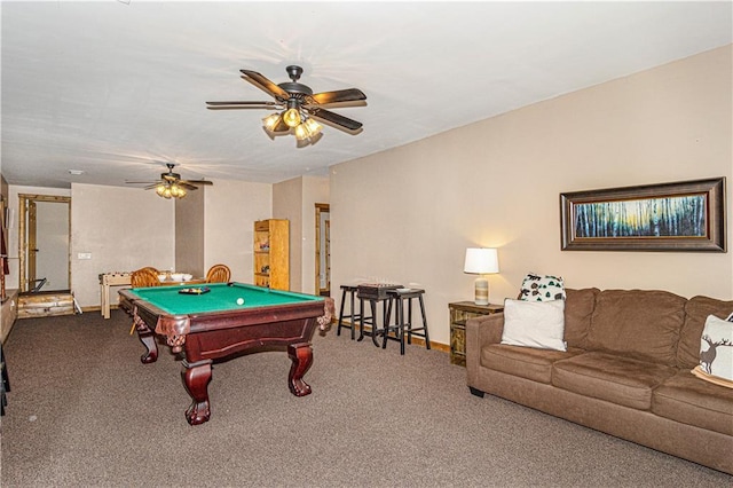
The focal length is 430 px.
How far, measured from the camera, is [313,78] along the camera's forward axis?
345cm

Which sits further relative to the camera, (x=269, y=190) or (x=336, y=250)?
(x=269, y=190)

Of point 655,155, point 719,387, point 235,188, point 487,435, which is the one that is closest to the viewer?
point 719,387

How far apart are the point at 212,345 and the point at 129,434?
752mm

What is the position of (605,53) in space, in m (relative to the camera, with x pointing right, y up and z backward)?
(1.72, 1.37, -3.07)

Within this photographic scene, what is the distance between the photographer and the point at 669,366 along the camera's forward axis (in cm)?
286

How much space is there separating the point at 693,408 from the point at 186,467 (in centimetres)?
283

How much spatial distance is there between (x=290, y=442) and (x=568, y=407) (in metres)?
1.86

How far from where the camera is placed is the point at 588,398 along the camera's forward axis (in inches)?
109

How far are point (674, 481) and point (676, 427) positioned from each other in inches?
11.0

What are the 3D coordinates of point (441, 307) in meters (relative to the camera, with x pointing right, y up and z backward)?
(0.90, -0.76, -5.12)

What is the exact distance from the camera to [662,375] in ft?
8.75

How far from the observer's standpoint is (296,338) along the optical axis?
354 cm

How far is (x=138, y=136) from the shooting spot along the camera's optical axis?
16.9 feet

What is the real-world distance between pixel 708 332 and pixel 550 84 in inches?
88.0

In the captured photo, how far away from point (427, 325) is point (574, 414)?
8.30 ft

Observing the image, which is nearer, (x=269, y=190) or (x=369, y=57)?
(x=369, y=57)

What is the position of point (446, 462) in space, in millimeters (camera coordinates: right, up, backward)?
(463, -1270, -2480)

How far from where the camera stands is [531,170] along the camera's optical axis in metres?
4.18

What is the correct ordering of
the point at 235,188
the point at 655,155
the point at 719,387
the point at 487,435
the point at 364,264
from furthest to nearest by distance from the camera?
1. the point at 235,188
2. the point at 364,264
3. the point at 655,155
4. the point at 487,435
5. the point at 719,387

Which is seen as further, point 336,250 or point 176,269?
point 176,269

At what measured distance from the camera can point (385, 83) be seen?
358 centimetres

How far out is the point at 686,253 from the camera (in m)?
3.20
